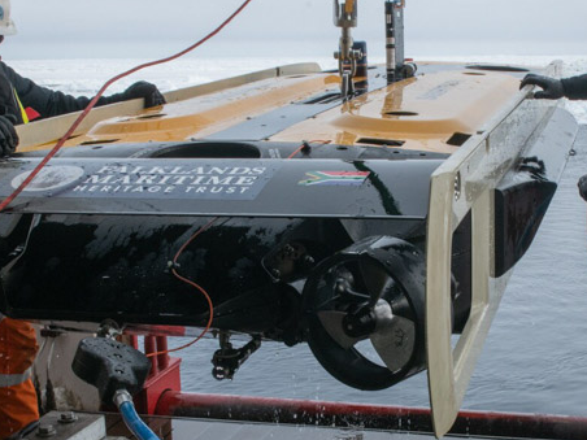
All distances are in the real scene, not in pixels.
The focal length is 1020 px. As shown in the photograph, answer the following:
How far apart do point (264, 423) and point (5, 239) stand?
1768 millimetres

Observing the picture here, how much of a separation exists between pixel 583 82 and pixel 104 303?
2034 mm

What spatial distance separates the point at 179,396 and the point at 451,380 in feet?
8.49

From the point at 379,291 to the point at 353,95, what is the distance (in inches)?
66.2

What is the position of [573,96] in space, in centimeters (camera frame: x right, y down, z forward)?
(105, -46, 376)

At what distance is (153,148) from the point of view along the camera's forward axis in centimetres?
273

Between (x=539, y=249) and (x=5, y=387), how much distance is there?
6.00 meters

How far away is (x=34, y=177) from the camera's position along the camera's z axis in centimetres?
236

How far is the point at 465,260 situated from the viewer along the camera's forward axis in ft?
7.64

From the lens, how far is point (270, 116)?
320 centimetres

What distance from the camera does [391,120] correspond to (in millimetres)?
2809

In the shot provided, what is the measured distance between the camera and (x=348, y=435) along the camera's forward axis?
4.04m

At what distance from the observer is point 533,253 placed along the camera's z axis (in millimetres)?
8543

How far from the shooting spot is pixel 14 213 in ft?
7.96

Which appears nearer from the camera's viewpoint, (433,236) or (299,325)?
(433,236)

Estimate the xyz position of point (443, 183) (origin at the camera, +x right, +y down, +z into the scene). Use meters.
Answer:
(0.27, -0.07, 1.84)

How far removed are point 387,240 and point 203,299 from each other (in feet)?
2.00

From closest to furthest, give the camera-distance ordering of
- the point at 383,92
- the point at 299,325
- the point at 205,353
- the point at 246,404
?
the point at 299,325 → the point at 383,92 → the point at 246,404 → the point at 205,353

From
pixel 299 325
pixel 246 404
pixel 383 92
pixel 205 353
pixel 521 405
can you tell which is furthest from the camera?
pixel 205 353

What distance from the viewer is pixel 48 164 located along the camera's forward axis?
8.05ft

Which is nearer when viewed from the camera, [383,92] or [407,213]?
[407,213]

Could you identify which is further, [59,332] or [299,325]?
[59,332]

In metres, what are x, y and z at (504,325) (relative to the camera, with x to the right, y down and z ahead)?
(1.42, 0.70, 6.71)
